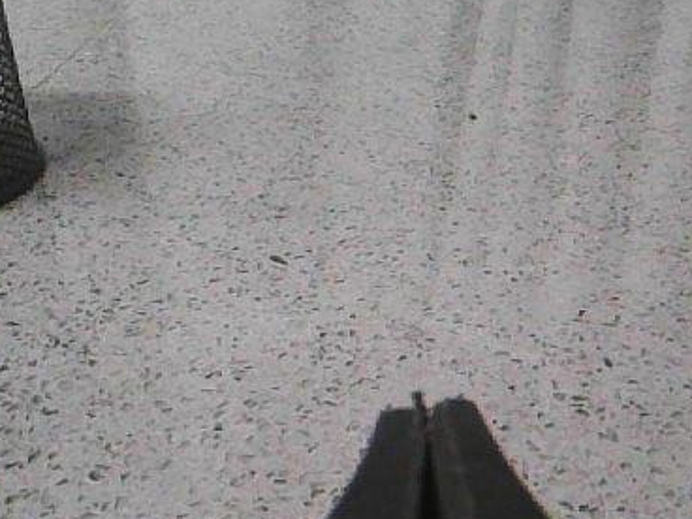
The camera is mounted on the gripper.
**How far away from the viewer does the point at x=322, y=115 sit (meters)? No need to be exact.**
0.36 meters

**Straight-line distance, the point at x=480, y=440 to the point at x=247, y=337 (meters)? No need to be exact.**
0.15 meters

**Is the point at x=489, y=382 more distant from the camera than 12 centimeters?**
yep

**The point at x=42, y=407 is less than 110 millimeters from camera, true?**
nope

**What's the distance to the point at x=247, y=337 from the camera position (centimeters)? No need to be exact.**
24 centimeters

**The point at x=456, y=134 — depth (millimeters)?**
342 millimeters

